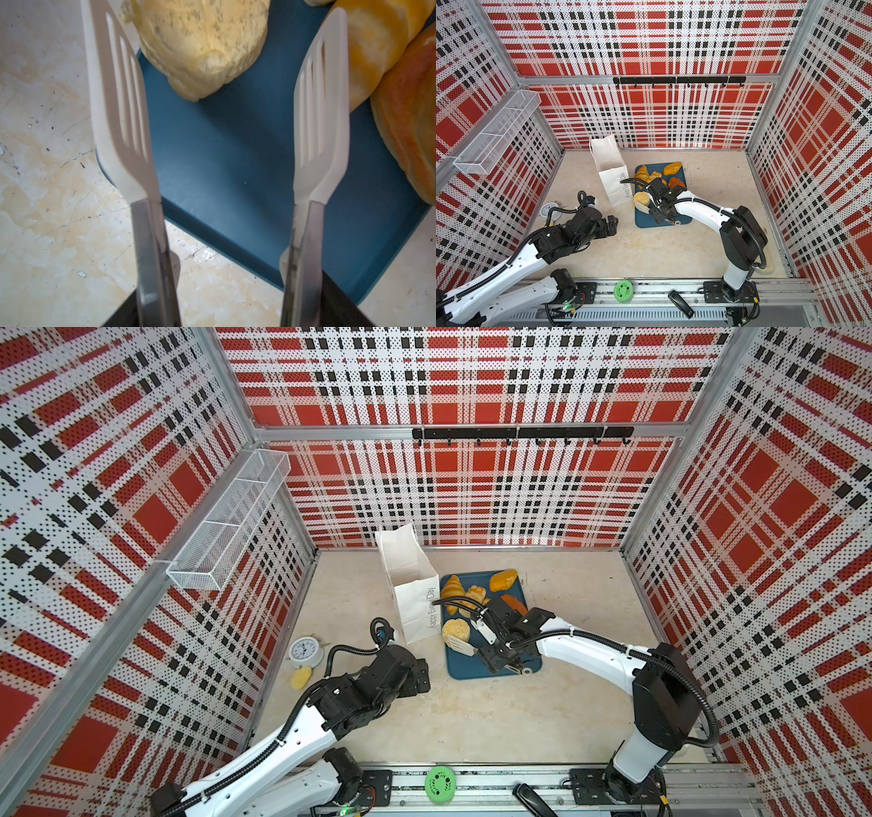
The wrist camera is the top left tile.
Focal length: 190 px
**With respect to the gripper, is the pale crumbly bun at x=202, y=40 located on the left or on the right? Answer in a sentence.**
For alignment with the pale crumbly bun at x=202, y=40, the direction of travel is left.

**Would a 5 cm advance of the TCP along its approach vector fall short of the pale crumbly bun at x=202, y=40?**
Yes

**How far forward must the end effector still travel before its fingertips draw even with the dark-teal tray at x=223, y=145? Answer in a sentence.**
For the fingertips to be even with the dark-teal tray at x=223, y=145, the arm must advance 92 mm.

